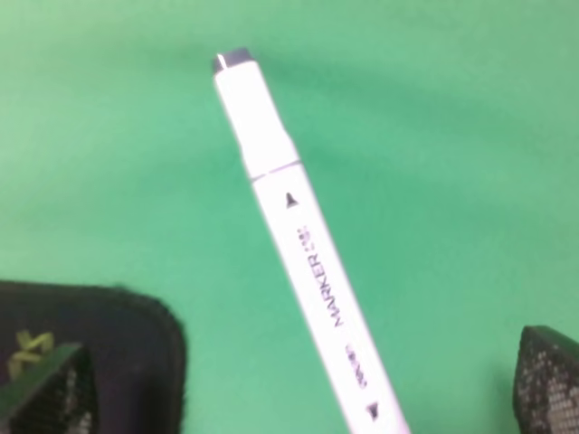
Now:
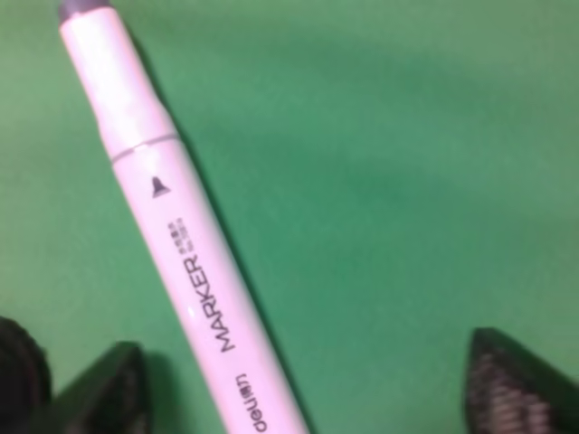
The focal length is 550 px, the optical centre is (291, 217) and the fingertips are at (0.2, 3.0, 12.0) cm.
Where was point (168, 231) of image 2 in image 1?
[297, 235]
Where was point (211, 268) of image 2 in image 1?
[327, 263]
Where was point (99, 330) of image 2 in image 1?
[227, 308]
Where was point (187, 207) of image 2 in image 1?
[311, 217]
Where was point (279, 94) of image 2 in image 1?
[370, 126]
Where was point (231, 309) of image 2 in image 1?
[341, 295]
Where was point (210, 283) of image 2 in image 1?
[326, 275]
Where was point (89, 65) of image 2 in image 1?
[235, 106]
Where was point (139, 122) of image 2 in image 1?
[276, 151]
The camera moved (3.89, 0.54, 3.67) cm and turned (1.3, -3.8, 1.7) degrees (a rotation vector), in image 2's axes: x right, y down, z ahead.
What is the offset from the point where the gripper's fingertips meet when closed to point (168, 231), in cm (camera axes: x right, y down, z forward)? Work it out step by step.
Match in image 1: (297, 235)
Lens distortion: small
Corrected for the turn = (297, 235) rotated by (-1.3, 3.8, -1.7) degrees = (334, 247)
Shift in x = 334 - 168 = 166 px
Pixels from centre = 334 - 291 = 43 px
Depth = (focal length * move right - pixels from centre * move ahead) / shift = (550 * 3.89 - 43 * 3.67) / 166 = (2139.5 - 157.81) / 166 = 1981.69 / 166 = 11.9 cm
Right of the camera = (x - centre x) * depth / focal length = (168 - 291) * 11.9 / 550 = -2.7 cm
Down from the camera = (y - centre y) * depth / focal length = (231 - 217) * 11.9 / 550 = 0.3 cm
From the fingertips = (right, down, depth) - fingertips = (-2.7, 0.3, 11.9) - (0.2, 3.0, 12.0) = (-2.9, -2.7, -0.1) cm
Is that point where the fingertips would close? no
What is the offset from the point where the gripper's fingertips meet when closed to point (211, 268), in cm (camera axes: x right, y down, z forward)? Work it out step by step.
Match in image 1: (327, 263)
Lens distortion: small
Corrected for the turn = (327, 263) rotated by (-1.3, 3.8, -1.7) degrees = (366, 274)
Shift in x = 366 - 211 = 155 px
Pixels from centre = 366 - 291 = 75 px
Depth = (focal length * move right - pixels from centre * move ahead) / shift = (550 * 3.89 - 75 * 3.67) / 155 = (2139.5 - 275.25) / 155 = 1864.25 / 155 = 12.0 cm
Right of the camera = (x - centre x) * depth / focal length = (211 - 291) * 12.0 / 550 = -1.7 cm
Down from the camera = (y - centre y) * depth / focal length = (268 - 217) * 12.0 / 550 = 1.1 cm
From the fingertips = (right, down, depth) - fingertips = (-1.7, 1.1, 12.0) - (0.2, 3.0, 12.0) = (-1.9, -1.9, 0.0) cm
Is that point where the fingertips would close? maybe
